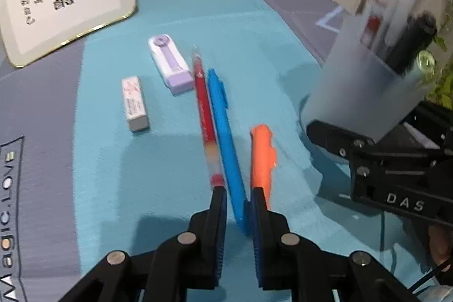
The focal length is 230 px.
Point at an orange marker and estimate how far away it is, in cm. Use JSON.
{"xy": [264, 154], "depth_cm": 15.9}
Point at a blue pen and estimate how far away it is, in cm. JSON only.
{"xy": [216, 87], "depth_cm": 18.9}
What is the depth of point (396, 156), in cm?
10.8
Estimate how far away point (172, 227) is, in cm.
13.4
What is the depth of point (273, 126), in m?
0.186
